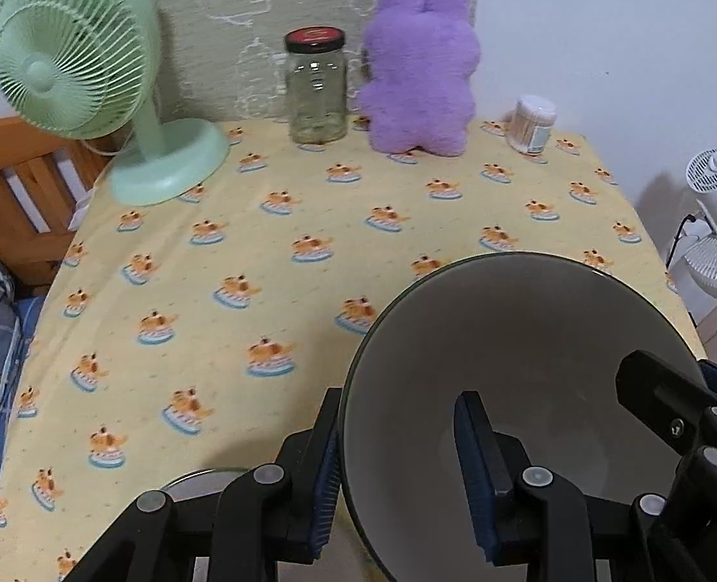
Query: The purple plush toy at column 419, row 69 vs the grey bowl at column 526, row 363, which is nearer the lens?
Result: the grey bowl
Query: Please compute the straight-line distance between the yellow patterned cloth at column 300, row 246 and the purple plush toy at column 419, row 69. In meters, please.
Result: 0.236 metres
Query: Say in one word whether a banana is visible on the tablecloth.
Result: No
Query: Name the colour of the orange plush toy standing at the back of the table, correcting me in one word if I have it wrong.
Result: Purple
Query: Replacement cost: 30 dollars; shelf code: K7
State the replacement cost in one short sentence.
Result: The replacement cost is 30 dollars.
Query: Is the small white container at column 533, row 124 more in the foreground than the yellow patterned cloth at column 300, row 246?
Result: no
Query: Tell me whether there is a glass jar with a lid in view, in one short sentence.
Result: Yes, there is a glass jar with a lid.
